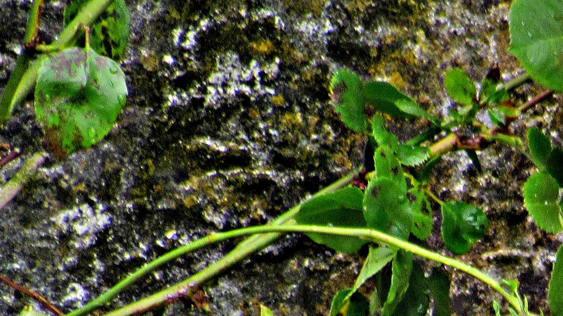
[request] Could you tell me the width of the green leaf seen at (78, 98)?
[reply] approx. 31 mm
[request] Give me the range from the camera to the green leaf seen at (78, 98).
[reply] approx. 426 mm
